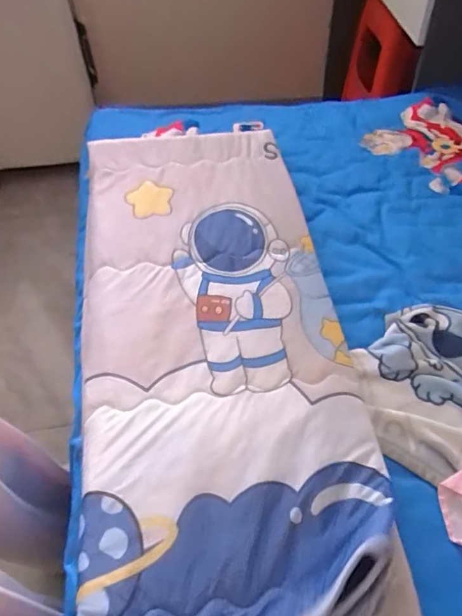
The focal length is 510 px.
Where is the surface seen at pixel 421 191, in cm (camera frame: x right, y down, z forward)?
(37.2, -22.6, 97.0)

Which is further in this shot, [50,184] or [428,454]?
[50,184]

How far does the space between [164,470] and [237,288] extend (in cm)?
30.0

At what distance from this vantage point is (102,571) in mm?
544

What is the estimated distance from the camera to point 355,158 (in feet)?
3.334

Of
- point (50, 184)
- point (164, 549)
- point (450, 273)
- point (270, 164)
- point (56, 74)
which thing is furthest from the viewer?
point (50, 184)

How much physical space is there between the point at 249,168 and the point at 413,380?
1.631 ft

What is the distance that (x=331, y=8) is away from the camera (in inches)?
58.81

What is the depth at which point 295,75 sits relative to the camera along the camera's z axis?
179.4 centimetres

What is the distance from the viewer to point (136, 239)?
34.47 inches

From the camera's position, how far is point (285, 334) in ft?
2.404

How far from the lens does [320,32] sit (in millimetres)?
1593

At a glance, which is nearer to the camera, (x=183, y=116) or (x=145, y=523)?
(x=145, y=523)

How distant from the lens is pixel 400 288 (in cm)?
83.4

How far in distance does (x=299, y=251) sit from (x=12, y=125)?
0.973m

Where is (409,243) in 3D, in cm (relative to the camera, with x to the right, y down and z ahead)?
(32.4, -11.6, 89.7)

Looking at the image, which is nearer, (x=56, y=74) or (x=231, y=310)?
(x=231, y=310)

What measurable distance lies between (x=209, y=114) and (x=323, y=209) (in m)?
0.364

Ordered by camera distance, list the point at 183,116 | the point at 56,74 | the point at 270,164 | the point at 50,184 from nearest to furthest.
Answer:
the point at 270,164
the point at 183,116
the point at 56,74
the point at 50,184

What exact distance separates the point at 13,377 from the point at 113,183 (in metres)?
0.569

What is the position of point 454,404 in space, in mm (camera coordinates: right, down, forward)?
(321, 138, 690)

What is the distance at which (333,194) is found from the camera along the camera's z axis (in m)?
0.969

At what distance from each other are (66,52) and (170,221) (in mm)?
667
